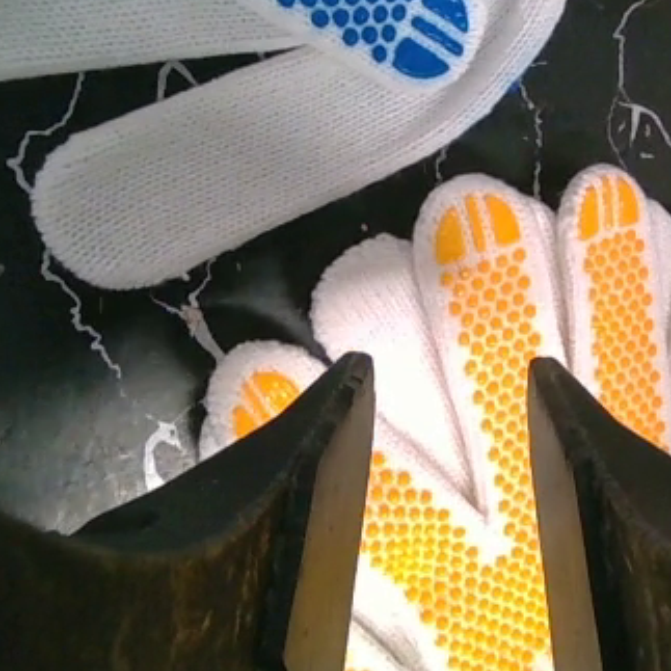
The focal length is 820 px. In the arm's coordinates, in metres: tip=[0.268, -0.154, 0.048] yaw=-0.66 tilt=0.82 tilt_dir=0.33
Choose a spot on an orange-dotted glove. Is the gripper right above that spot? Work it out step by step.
Orange-dotted glove: at (499, 285)
Where the gripper would land: (381, 332)
Error right in the picture ~ 0.025 m
Error up in the picture ~ 0.009 m
Picture right, in the arm's axes = (cos(yaw), sin(yaw)) = (cos(-0.66), sin(-0.66)) = (0.790, -0.613)
Picture up, in the arm's axes = (-sin(yaw), cos(yaw)) = (0.613, 0.790)
Move = error right * picture right + error up * picture up = 0.025 * (0.790, -0.613) + 0.009 * (0.613, 0.790) = (0.025, -0.008) m
New position = tip + move = (0.268, -0.154) + (0.025, -0.008) = (0.293, -0.162) m
Length of the move = sqrt(0.025**2 + (-0.008)**2) = 0.026 m
Lined up (within 0.02 m)? 0.026 >= 0.02, so no
